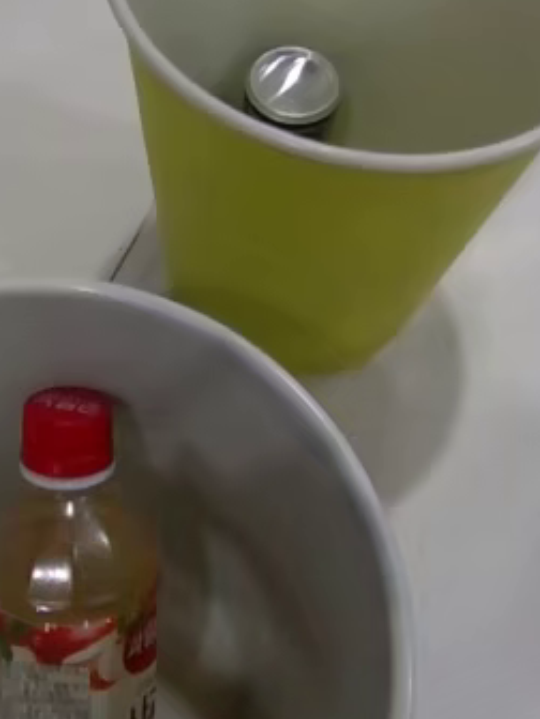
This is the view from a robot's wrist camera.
**Give me the depth of the plastic bottle at pixel (67, 647).**
29.1 cm

**Given the surface at (425, 715) and the surface at (20, 37), return the one farther from the camera.**
the surface at (20, 37)

**Which is further into the scene, the surface at (476, 687) or the surface at (146, 418)?**
the surface at (476, 687)

**Now determine: the surface at (433, 202) or the surface at (223, 26), which is farther from the camera?**
the surface at (223, 26)

**distance the surface at (20, 37) and the plastic bottle at pixel (67, 647)**
45.6 cm

**please estimate depth for the surface at (253, 452)**
28.4 cm

